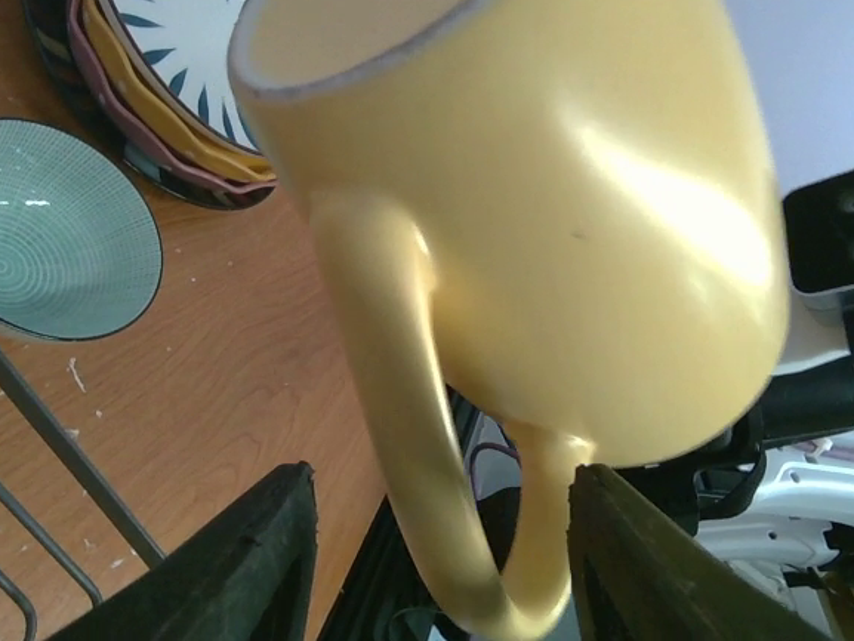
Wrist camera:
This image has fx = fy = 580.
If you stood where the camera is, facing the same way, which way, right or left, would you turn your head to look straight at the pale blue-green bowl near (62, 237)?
Left.

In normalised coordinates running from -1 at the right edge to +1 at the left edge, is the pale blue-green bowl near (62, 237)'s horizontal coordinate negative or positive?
Positive.

